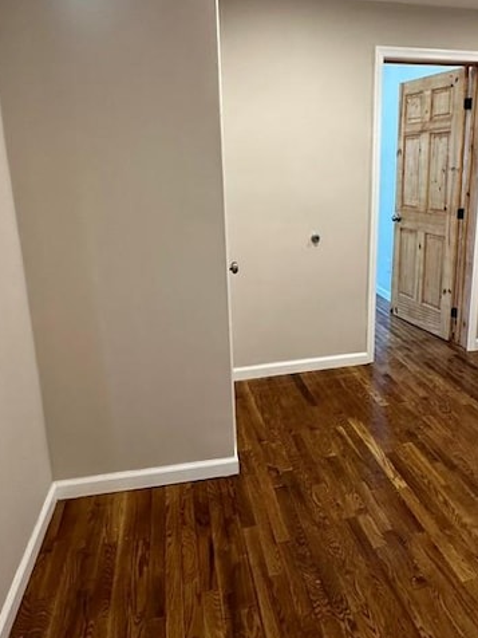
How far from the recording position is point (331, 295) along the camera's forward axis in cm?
310

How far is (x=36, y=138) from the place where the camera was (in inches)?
68.3

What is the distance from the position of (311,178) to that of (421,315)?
5.86ft

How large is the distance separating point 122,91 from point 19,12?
0.42 metres

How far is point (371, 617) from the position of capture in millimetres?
1587

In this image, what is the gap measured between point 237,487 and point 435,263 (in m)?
2.43

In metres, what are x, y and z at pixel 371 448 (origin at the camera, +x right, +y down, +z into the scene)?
(0.72, 0.66, 2.42)

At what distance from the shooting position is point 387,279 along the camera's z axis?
4859 millimetres

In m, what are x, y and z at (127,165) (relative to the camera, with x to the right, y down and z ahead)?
(-0.43, -0.62, 1.79)

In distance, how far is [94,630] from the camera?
1.66 metres

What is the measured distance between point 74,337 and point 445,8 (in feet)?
9.73

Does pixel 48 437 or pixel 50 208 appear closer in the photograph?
pixel 50 208

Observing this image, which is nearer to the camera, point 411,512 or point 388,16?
point 411,512

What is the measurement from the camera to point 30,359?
1.95 meters

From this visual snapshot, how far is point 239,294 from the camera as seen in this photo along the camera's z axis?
118 inches

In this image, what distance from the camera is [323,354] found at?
325 cm

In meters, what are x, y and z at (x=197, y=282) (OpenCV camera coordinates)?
(-0.17, -0.18, 1.99)

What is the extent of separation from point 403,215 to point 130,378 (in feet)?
9.49

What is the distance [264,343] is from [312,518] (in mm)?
1334

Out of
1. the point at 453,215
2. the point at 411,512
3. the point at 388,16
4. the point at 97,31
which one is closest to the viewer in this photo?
the point at 97,31

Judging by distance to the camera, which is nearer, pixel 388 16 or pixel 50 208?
pixel 50 208

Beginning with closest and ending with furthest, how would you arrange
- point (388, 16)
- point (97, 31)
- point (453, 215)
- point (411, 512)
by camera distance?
1. point (97, 31)
2. point (411, 512)
3. point (388, 16)
4. point (453, 215)

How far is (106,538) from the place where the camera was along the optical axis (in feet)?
6.64
